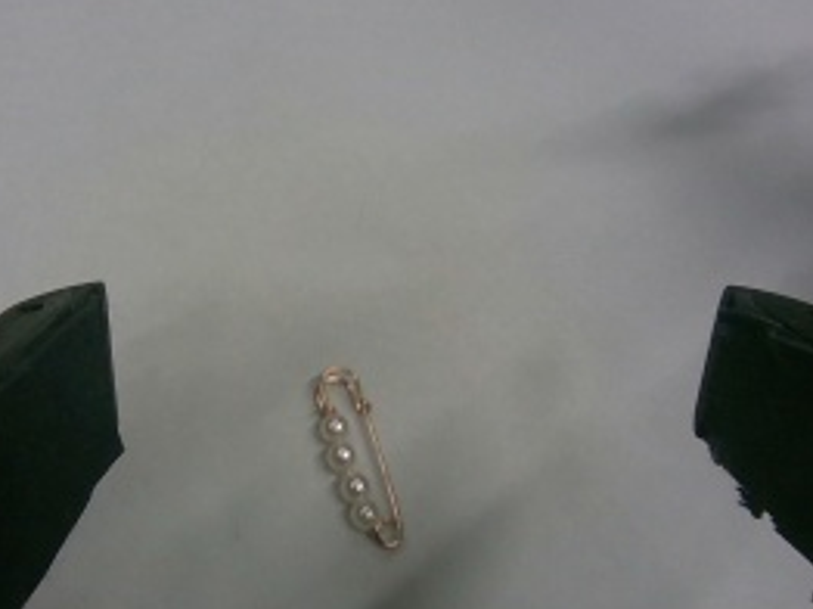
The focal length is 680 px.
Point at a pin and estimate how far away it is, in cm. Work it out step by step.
Position in the image: (383, 526)
Opposite edges: (330, 368), (380, 544)
Size in the image = sqrt((380 - 330)^2 + (544 - 368)^2) = 183 px
Actual size: about 3.8 cm
Depth = focal length * actual size / size in the image = 680 * 3.8 / 183 = 14.1 cm
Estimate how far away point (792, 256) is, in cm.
20.4
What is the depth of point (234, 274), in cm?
15.9
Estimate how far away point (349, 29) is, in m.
0.226
